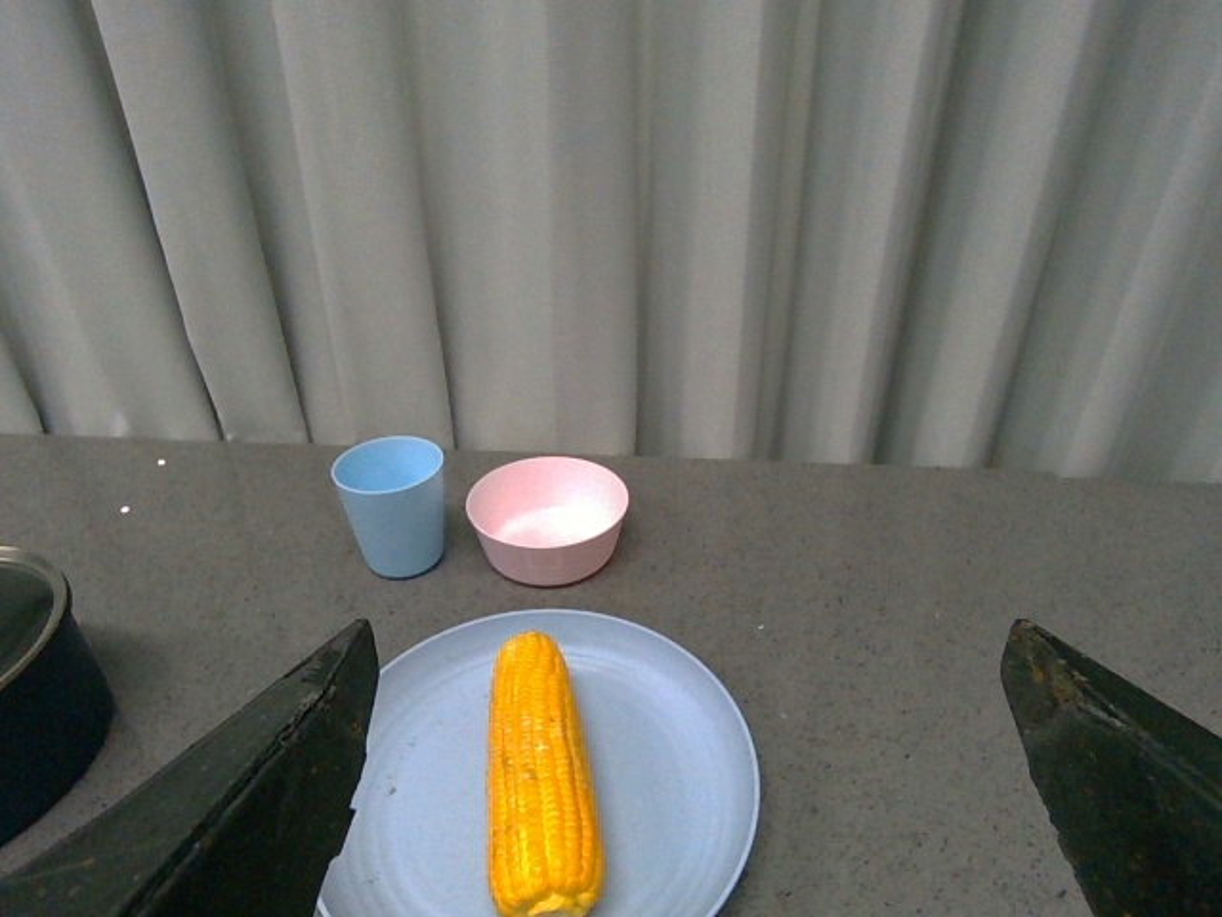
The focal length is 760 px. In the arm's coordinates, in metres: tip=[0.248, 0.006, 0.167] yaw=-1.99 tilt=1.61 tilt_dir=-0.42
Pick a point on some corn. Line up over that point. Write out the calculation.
Corn: at (539, 774)
Going straight down, the gripper lands: below the picture
Gap right in the picture ≈ -0.048 m
Gap up in the picture ≈ 0.168 m
Picture right, in the arm's axes = (cos(yaw), sin(yaw)) = (cos(-1.99), sin(-1.99)) = (-0.407, -0.913)
Picture up, in the arm's axes = (-sin(yaw), cos(yaw)) = (0.913, -0.407)
Move = gap right * picture right + gap up * picture up = -0.048 * (-0.407, -0.913) + 0.168 * (0.913, -0.407) = (0.173, -0.025) m
Target = tip + move = (0.248, 0.006) + (0.173, -0.025) = (0.421, -0.019) m
Length of the move = sqrt(0.173^2 + (-0.025)^2) = 0.175 m
Already lined up (within 0.02 m)? 0.175 >= 0.02, so no
